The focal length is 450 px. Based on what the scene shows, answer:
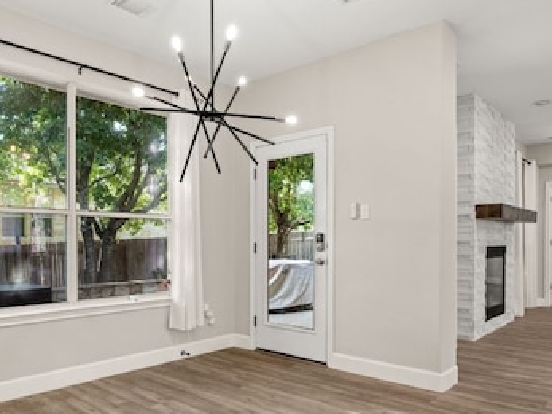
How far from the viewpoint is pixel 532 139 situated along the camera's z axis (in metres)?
8.65

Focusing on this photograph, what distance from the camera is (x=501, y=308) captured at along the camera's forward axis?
6773 millimetres

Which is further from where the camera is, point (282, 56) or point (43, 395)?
point (282, 56)

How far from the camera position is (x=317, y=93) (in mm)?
4534

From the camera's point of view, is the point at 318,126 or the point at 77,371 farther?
the point at 318,126

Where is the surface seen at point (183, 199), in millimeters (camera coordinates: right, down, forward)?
(-905, -63, 4259)

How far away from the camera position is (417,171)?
12.9 ft

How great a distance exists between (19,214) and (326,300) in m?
2.77

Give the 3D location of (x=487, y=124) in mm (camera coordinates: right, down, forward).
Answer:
(2553, -985, 6300)

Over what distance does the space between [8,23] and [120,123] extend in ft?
3.97

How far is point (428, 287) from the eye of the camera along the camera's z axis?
150 inches

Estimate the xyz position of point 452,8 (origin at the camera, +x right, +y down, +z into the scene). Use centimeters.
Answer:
(124, -143, 372)

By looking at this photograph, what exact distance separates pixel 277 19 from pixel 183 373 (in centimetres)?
302

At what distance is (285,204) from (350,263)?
0.92 m

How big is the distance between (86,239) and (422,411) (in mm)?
2917

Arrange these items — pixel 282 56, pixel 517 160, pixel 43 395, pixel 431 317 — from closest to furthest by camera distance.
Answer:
pixel 43 395, pixel 431 317, pixel 282 56, pixel 517 160

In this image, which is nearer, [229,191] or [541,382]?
[541,382]

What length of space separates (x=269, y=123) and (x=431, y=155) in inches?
66.3

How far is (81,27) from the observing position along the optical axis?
11.6 feet

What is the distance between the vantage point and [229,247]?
4.98 meters

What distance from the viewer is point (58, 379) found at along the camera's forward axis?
10.5ft

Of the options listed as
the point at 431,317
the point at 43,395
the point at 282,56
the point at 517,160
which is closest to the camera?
the point at 43,395

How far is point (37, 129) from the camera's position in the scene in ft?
11.1
